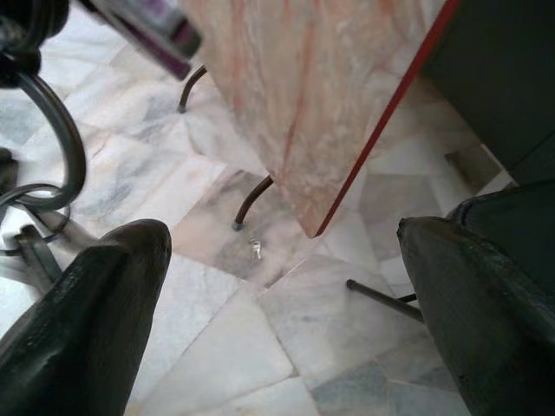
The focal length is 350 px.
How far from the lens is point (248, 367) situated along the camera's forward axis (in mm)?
756

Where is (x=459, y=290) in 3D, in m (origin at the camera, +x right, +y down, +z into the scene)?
(0.038, 0.018, 0.072)

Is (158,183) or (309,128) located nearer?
(309,128)

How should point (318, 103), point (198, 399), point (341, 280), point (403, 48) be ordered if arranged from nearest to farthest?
point (403, 48) < point (318, 103) < point (198, 399) < point (341, 280)

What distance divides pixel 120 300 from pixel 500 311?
6.9cm

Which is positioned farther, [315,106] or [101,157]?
[101,157]

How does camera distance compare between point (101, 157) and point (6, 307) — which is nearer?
point (6, 307)

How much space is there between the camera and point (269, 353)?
77.7 cm

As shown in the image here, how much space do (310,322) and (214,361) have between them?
231 mm

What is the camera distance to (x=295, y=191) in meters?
0.656

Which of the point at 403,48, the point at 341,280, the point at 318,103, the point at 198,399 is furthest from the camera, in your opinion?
the point at 341,280

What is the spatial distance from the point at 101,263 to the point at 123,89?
1.261m

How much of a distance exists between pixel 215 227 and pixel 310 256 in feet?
0.851

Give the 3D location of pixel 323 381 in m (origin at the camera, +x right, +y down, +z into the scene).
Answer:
(0.101, 0.386, 0.758)

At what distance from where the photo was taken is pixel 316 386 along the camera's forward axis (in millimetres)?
753

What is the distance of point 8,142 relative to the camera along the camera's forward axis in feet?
3.286

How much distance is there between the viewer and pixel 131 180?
0.973m

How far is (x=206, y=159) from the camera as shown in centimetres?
104.0

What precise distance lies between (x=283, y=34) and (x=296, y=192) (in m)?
0.270

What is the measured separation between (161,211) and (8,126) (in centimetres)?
56.2

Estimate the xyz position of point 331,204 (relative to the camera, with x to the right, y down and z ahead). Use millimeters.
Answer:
(86, 1, 560)

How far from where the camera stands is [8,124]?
1.039 metres

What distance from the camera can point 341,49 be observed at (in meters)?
0.411
